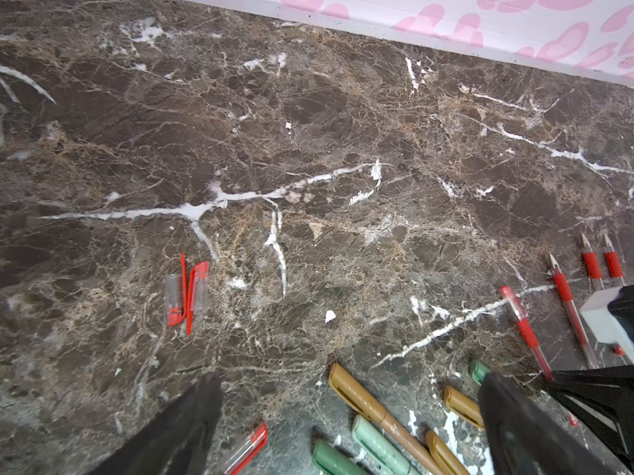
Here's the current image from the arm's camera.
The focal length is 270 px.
Would the hand remain short of the green pen at (366,435) following a 3.1 centimetres forward move along its axis? Yes or no?
Answer:
yes
How big a vertical shift, in the gripper's frame, aims the gripper at the green pen at (366,435)? A rough figure will do. Don't use digits.
Answer:
fifteen centimetres down
is the green pen at (366,435) on the gripper's right side
Yes or no?
Answer:
yes
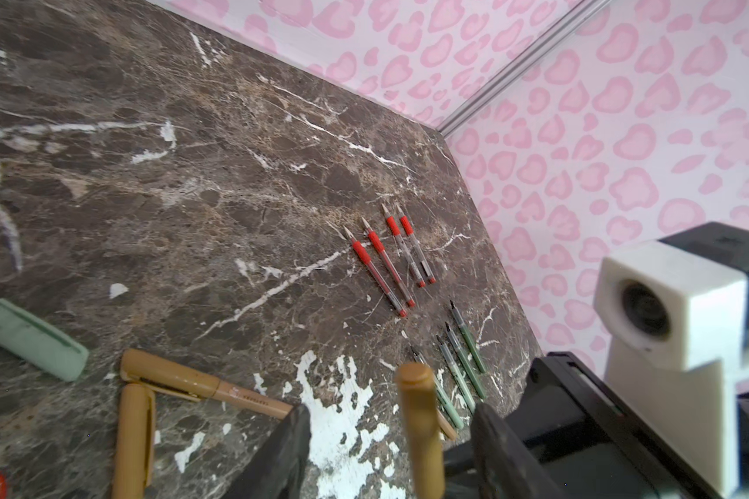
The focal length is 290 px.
Would the hand remain short of the tan-brown pen cap at (136,425) following a 10 centimetres forward move along its axis? Yes or no?
Answer:
no
How big a vertical shift, in the gripper's frame, aims the gripper at the tan-brown pen cap at (136,425)? A rough figure will do. Don't use digits.
Answer:
seven centimetres down
is the tan-brown pen cap at (136,425) on the gripper's right side
Yes or no?
Answer:
no
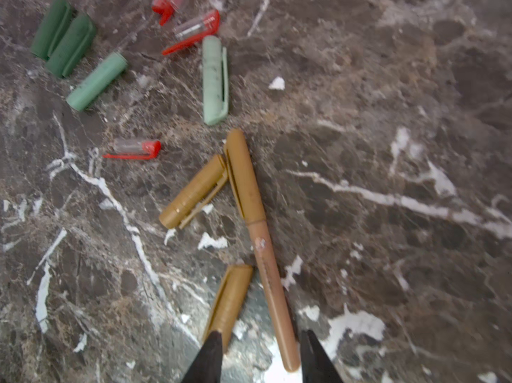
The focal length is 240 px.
Would the hand remain short of the pen cap at (232,292) following a 7 centimetres forward move along its axis? Yes or no?
Answer:
no
How big a vertical shift, in the gripper's frame, aims the gripper at the tan pen at (239,163)? A rough figure will do. Don't use digits.
Answer:
three centimetres up
is the tan pen at (239,163) on the gripper's right side
Yes or no?
Answer:
no
